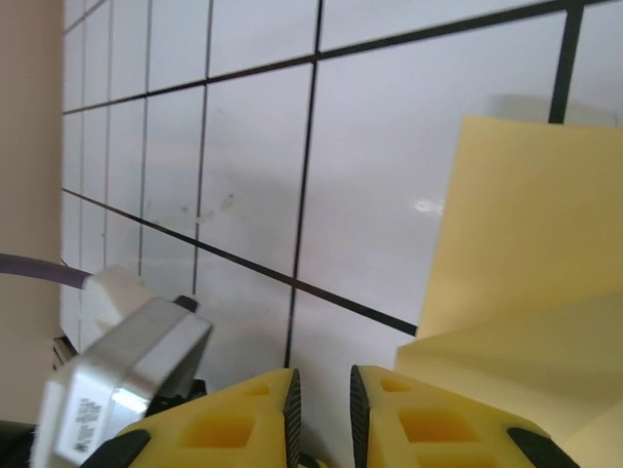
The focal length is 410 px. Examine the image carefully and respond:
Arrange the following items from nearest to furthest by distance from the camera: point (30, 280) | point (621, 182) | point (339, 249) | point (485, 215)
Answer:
point (621, 182), point (485, 215), point (339, 249), point (30, 280)

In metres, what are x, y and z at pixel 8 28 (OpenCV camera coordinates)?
(-0.393, -0.267, 0.530)

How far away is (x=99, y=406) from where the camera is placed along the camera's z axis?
0.12 metres

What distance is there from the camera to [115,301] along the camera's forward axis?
5.38 inches

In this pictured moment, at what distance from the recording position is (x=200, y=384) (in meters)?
0.20

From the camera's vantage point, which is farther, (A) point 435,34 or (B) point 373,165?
(B) point 373,165

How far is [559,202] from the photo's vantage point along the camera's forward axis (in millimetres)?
106

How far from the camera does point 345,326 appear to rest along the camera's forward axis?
165 mm

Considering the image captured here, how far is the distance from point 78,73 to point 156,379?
0.49 meters

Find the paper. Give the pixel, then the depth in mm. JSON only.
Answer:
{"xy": [533, 244], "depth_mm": 111}

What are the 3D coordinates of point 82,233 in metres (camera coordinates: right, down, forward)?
(-0.271, -0.001, 0.480)

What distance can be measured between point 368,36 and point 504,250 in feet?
0.31

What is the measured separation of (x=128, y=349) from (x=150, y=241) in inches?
8.59

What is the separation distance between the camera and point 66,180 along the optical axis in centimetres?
54.2

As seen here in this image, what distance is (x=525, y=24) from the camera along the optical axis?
0.11 m

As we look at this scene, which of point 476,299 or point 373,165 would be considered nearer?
point 476,299

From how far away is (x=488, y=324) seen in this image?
4.70 inches

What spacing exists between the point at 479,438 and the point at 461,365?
0.232 feet
